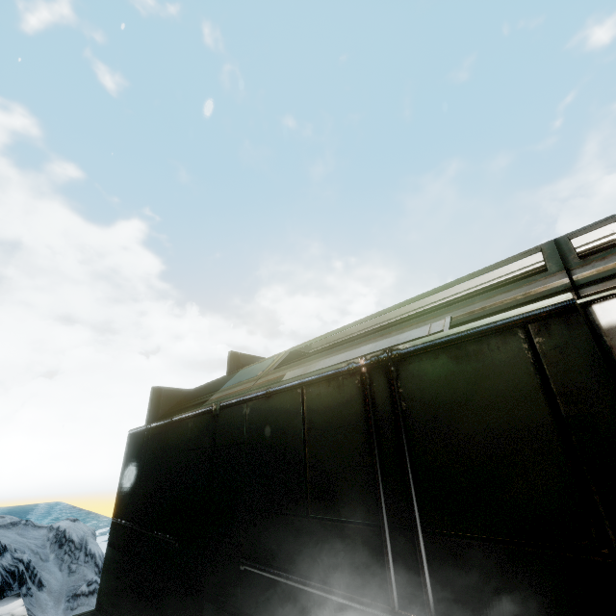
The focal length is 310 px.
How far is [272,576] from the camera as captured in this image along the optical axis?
8.02ft

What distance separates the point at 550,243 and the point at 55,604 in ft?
38.1

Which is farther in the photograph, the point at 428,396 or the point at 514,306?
the point at 514,306

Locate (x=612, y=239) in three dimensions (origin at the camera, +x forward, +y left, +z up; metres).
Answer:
(2.68, -2.65, 0.60)

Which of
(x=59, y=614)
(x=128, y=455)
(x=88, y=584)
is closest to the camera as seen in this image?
(x=128, y=455)

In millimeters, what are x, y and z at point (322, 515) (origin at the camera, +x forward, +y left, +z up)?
(2252, -109, -1517)

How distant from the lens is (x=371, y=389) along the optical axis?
2234 millimetres

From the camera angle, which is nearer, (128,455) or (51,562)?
(128,455)

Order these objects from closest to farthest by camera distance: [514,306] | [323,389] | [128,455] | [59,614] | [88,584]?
[514,306]
[323,389]
[128,455]
[59,614]
[88,584]

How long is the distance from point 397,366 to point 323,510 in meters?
1.20

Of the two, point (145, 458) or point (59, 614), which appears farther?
point (59, 614)

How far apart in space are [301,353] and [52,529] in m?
11.1

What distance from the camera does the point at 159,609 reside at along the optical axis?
3.55 m

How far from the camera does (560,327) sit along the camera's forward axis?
1521 mm

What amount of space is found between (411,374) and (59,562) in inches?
461

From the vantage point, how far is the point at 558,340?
4.97 ft

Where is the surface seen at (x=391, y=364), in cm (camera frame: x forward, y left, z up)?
(217, -59, -40)

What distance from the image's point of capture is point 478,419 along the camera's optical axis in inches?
66.1

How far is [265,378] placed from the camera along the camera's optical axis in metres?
4.22

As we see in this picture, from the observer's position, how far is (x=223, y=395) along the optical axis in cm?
482

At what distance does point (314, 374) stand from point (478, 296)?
4.99 feet

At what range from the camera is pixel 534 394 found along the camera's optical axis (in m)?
1.53

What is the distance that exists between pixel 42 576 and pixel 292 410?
9801 millimetres
